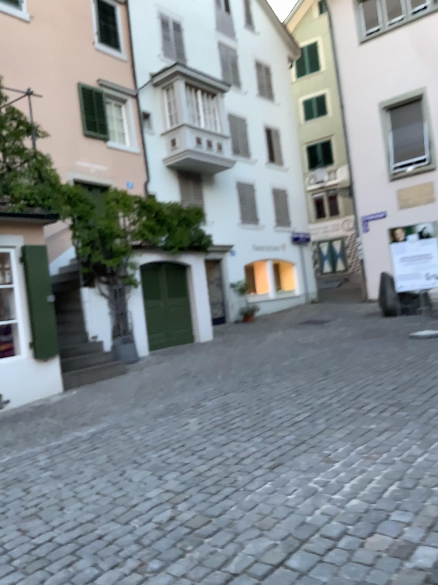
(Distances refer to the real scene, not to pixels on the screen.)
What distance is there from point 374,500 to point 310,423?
1.65 metres

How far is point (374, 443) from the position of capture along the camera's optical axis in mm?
3842

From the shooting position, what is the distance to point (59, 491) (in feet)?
11.9

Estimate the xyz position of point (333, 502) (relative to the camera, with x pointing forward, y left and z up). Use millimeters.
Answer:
(2932, -687, -1292)

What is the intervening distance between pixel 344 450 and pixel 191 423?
170cm

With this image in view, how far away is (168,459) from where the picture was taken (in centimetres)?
398

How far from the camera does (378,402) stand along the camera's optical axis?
4.85 metres

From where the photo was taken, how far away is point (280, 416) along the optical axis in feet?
16.0

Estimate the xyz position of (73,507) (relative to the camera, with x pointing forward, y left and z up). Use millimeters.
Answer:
(3324, 982, -1495)

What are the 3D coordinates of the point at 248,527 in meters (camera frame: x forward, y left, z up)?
(2.75, -0.17, -1.35)

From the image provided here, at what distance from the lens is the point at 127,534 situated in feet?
9.30

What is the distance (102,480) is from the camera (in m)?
3.74

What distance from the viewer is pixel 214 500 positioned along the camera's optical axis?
3139 millimetres

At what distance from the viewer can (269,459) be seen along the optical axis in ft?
12.3
